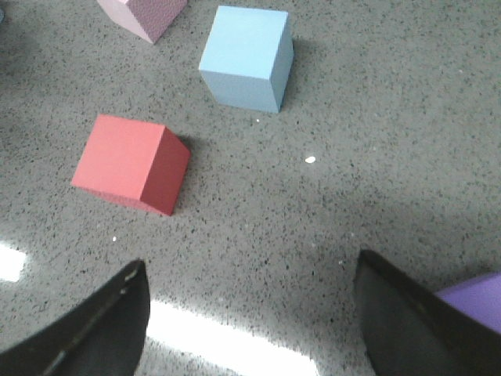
If the pebbled blue block at (248, 57) slid steadily leftward across the picture while the purple cube at (473, 301) stayed put, would their side-to-side gap shrink at first? no
Which edge should a side-to-side scan start from, left or right, if the pebbled blue block at (248, 57) is meant to come ahead of the red cube at (131, 164)? right
Suppose the left side of the image were blacked out. Would the purple cube at (473, 301) be hidden? no
